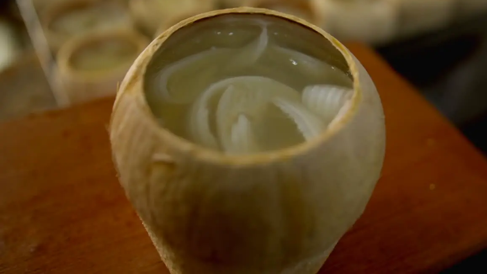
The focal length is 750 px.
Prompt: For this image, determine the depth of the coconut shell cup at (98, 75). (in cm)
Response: It's about 71 cm away.

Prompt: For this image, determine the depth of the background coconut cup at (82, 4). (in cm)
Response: It's about 87 cm away.

